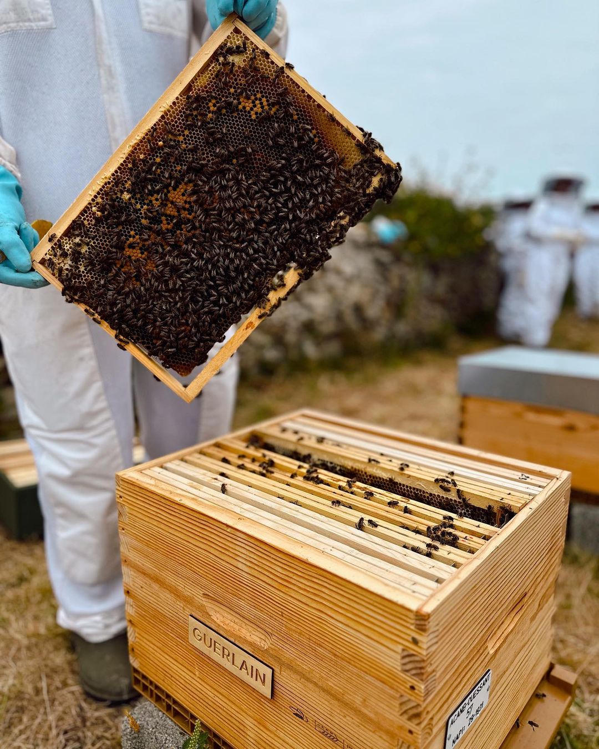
How far off is the honeycomb comb at (213, 209) from the honeycomb frame held in hand at (137, 164)? Give it in meters.
0.118 m
How far off is the wooden honeycomb frame at (125, 151) from the rubber boot at (105, 668)? Give it in meters.
0.810 m
How far off is point (104, 137) from point (252, 234)? Give it in meters.
0.294 m
How far off is point (167, 443) from point (215, 216)? Give it in meters.
0.488 m
At what distance from the camera does the honeycomb frame held in hand at (137, 164) appear? Give it in meters.
1.057 m
